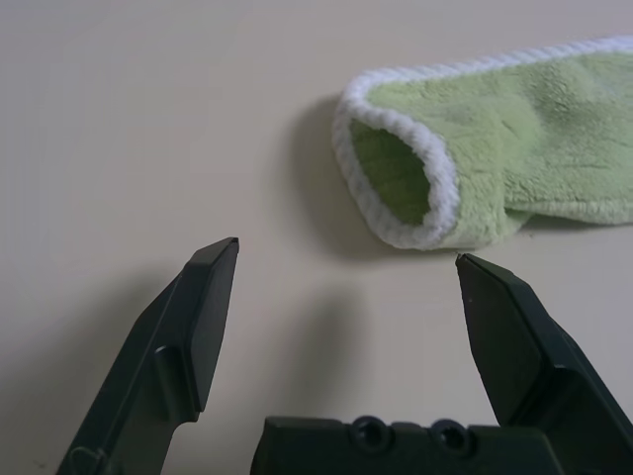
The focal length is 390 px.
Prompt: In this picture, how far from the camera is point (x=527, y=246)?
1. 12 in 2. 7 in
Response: 2

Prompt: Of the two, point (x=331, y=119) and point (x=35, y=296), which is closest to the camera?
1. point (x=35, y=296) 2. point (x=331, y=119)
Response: 1

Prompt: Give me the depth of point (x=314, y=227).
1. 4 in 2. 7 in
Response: 2

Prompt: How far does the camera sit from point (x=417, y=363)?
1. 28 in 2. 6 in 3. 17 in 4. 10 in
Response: 2

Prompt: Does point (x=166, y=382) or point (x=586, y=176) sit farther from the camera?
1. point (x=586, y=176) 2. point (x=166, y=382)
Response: 1

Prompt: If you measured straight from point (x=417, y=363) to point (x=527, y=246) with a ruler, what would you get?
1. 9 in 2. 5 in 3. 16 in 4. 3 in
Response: 4

